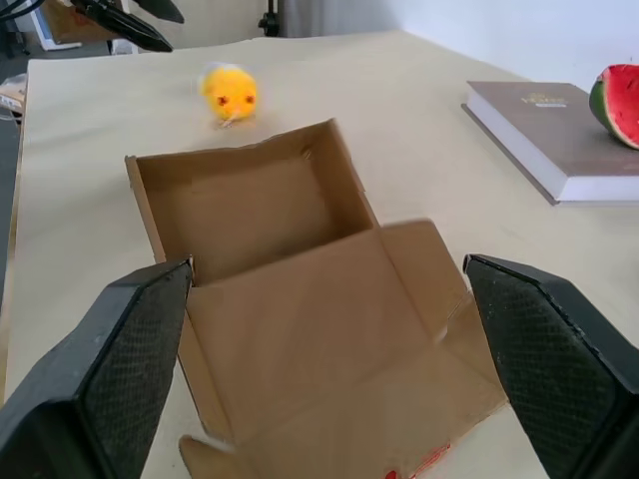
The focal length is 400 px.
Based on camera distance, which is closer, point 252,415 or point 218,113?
point 252,415

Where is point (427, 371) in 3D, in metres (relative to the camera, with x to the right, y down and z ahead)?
(0.064, 0.074, 0.217)

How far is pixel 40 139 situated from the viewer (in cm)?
46.8

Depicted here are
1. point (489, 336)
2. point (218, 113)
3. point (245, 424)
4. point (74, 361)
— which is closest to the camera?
point (74, 361)

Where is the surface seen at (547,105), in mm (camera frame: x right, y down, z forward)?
(309, -177, 510)

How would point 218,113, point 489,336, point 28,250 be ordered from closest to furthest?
1. point 489,336
2. point 28,250
3. point 218,113

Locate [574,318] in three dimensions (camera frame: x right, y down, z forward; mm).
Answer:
(45, 14, 66)

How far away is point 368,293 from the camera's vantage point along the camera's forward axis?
0.802ft

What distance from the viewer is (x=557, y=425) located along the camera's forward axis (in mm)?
66

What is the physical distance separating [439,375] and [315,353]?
7.0cm

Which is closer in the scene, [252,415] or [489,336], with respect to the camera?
[489,336]

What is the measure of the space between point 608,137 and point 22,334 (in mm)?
589

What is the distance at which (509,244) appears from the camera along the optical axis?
340 mm

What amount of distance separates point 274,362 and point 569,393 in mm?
165

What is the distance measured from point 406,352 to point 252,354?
0.293 ft

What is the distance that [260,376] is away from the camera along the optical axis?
0.207 meters

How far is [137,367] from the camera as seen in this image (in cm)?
6.9

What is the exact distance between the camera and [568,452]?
0.207ft

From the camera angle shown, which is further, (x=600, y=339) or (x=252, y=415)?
(x=252, y=415)

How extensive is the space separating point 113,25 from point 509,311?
1.391ft

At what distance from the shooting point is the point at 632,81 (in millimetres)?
391

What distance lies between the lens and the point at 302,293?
0.751 ft

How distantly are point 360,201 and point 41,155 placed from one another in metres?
0.380
